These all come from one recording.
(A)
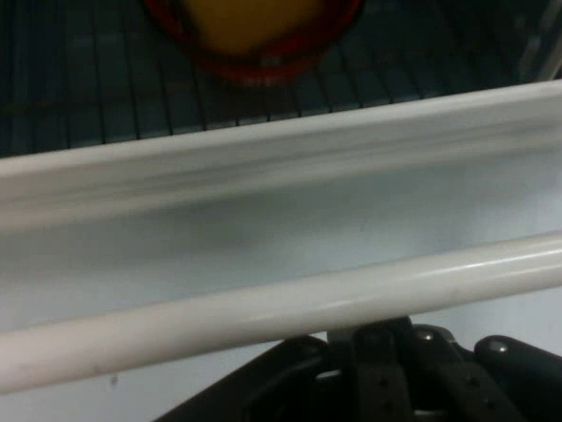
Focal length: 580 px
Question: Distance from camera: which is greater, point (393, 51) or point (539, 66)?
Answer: point (393, 51)

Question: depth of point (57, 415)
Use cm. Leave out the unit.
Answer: 35.7

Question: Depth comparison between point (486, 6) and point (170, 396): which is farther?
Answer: point (486, 6)

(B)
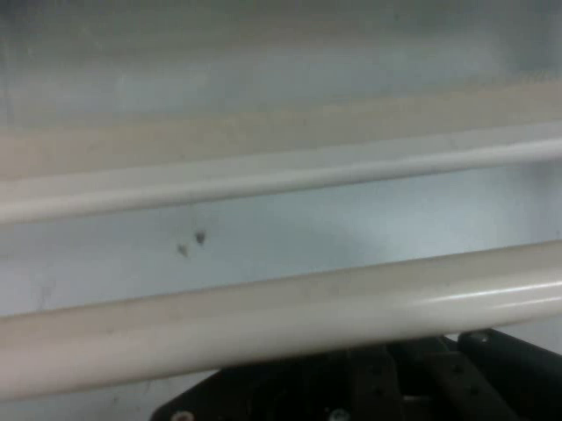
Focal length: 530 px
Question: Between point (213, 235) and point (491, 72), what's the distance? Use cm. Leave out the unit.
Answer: 20.6

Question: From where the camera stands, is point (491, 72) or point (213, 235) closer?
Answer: point (213, 235)

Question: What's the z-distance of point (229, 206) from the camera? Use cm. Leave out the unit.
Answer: 30.4

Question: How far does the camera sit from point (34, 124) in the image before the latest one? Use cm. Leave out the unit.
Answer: 41.8

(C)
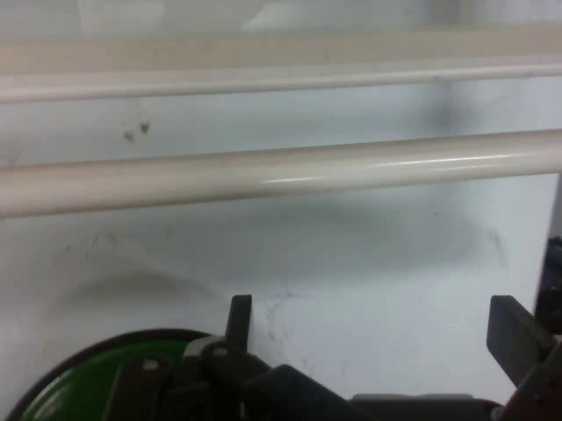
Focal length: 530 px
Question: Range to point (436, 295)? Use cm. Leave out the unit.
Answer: 34.1

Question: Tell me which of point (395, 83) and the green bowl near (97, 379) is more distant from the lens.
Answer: green bowl near (97, 379)

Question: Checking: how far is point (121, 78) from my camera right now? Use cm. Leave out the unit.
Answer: 19.4

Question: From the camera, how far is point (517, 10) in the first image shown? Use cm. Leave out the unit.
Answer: 40.8

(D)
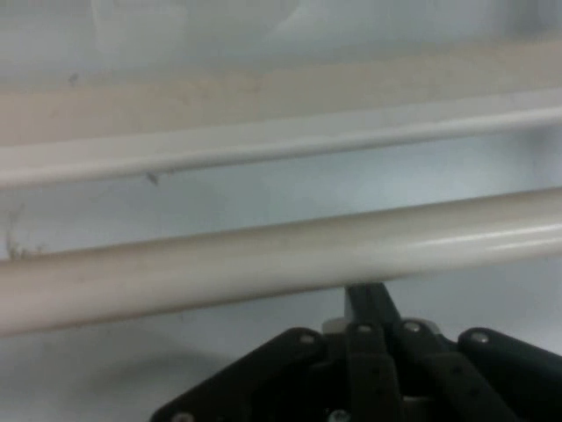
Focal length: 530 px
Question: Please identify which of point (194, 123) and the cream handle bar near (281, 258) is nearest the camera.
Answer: point (194, 123)

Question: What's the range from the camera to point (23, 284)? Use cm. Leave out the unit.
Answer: 14.9

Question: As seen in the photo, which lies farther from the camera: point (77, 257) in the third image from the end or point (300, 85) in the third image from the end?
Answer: point (300, 85) in the third image from the end

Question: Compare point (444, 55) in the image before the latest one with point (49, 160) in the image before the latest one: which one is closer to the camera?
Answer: point (444, 55) in the image before the latest one

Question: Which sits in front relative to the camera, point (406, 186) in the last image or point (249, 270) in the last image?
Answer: point (249, 270) in the last image

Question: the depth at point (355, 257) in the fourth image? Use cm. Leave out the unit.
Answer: 15.7

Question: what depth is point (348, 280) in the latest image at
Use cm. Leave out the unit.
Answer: 15.9

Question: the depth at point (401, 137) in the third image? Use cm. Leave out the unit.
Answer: 37.6

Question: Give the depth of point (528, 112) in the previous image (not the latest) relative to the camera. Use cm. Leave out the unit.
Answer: 39.5

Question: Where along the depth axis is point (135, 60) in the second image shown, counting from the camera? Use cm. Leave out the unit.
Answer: 33.4

